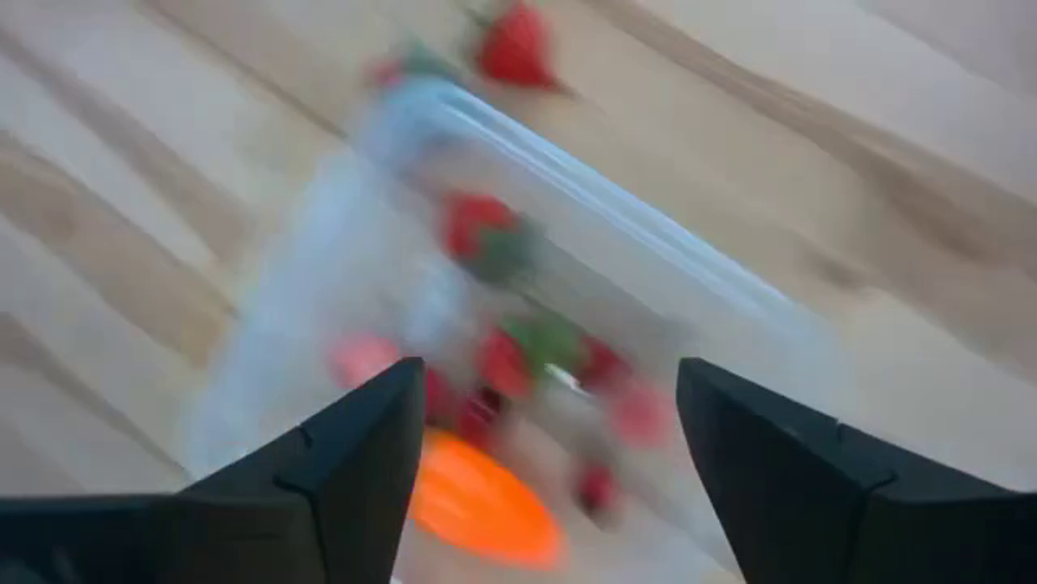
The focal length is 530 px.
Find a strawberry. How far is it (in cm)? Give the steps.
Pixel: (512, 55)
Endpoints: (482, 40), (549, 46)
Size in the image = √((549 - 482)² + (46 - 40)²) = 67 px
Real size ≈ 2.9 cm
Distance = focal length · real size / size in the image = 530 · 2.9 / 67 = 22.9 cm
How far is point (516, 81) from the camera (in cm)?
23.4
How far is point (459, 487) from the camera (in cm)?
21.7
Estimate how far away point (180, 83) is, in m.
0.262
